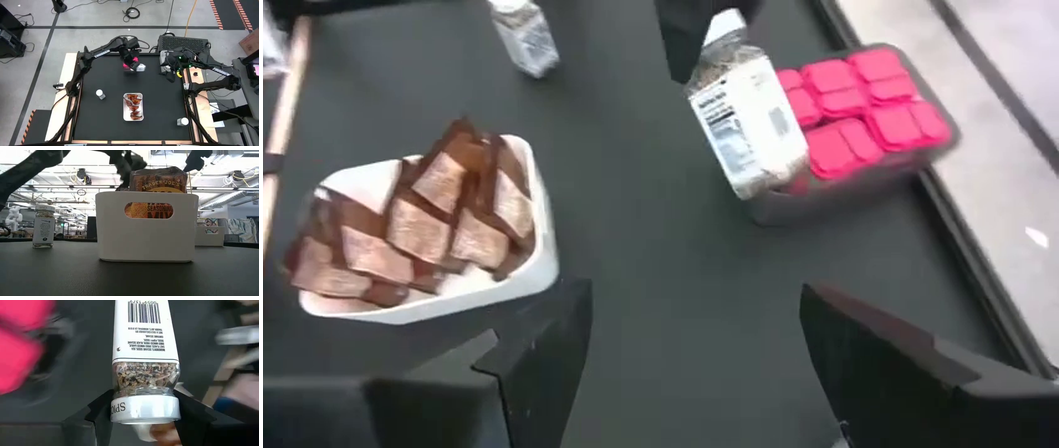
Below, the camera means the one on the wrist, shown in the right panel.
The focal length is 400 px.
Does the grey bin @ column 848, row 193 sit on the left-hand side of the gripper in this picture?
No
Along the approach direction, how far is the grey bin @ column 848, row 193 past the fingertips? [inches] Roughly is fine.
11 in from the fingertips.
